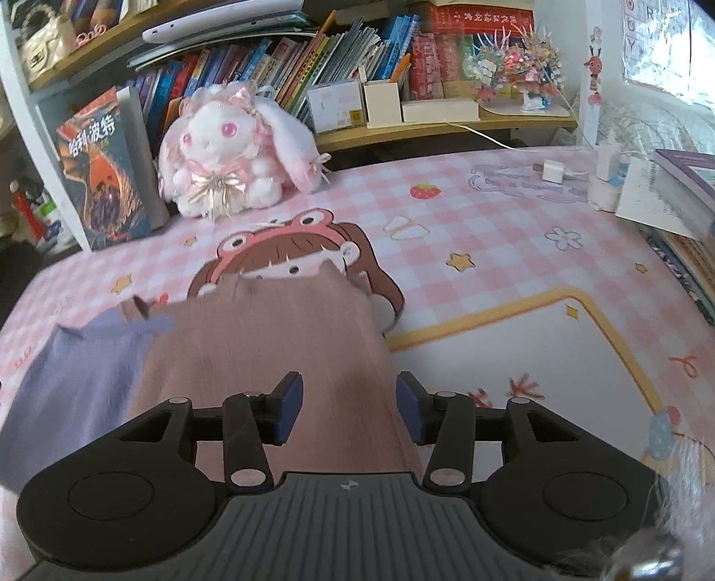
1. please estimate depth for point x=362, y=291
28.9 cm
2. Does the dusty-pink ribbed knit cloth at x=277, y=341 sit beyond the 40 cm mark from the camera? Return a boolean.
False
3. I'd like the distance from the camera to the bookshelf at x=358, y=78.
45.8 cm
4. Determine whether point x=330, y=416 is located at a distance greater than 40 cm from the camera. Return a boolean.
False
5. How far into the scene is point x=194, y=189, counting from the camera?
39.8 cm
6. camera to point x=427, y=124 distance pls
47.5 cm
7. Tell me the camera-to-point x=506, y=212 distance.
34.7 cm
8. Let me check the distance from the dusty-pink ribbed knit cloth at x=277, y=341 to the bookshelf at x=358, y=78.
43.2 cm
